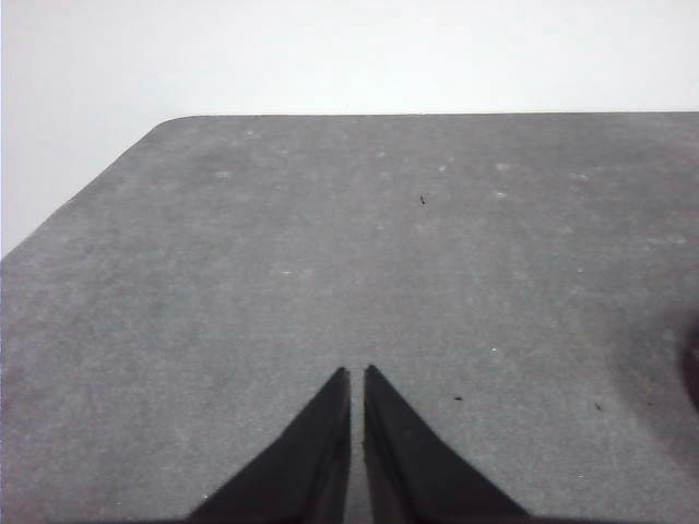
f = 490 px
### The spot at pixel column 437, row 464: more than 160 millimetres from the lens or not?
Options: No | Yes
No

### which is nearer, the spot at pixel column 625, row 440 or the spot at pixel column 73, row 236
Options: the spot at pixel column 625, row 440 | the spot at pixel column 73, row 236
the spot at pixel column 625, row 440

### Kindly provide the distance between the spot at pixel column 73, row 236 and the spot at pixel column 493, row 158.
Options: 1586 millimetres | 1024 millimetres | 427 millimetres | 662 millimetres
427 millimetres

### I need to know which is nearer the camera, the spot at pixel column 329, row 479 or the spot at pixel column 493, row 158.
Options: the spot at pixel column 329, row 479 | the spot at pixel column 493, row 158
the spot at pixel column 329, row 479

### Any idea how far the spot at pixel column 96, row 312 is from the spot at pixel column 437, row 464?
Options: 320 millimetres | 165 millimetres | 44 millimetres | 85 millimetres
320 millimetres

